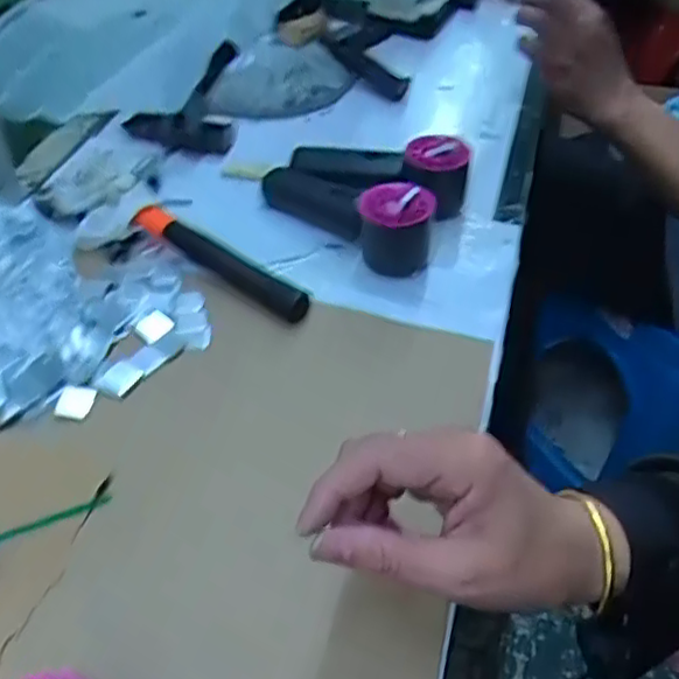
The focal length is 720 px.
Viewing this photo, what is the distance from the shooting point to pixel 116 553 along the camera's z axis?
1.636 ft

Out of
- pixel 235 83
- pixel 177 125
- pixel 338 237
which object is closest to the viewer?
pixel 338 237

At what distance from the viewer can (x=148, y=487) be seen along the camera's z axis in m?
0.510

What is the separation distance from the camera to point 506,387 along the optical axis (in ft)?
4.599

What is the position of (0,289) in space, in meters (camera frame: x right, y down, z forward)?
(-0.229, -0.033, 0.483)

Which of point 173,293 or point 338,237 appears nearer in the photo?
point 173,293

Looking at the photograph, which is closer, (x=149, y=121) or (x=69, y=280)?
(x=69, y=280)

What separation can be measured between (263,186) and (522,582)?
41.9cm

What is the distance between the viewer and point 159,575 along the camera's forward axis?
0.508 m

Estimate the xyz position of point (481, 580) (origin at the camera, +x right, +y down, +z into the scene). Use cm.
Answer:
(6.0, 10.2, 30.4)

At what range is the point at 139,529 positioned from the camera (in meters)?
0.506

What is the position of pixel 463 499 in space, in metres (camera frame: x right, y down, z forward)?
(0.054, 0.069, 0.310)

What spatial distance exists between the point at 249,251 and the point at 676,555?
1.277 ft

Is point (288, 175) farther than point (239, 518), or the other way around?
point (288, 175)

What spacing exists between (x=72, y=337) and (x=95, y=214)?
114mm

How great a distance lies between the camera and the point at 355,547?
1.017ft

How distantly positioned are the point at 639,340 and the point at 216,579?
64.6 cm

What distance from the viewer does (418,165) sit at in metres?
0.627

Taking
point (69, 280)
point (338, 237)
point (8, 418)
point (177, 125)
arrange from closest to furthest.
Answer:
point (8, 418)
point (69, 280)
point (338, 237)
point (177, 125)

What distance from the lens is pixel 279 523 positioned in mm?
536

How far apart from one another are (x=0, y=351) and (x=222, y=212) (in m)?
0.234

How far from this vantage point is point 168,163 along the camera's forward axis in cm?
66.5

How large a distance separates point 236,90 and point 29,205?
0.293 metres
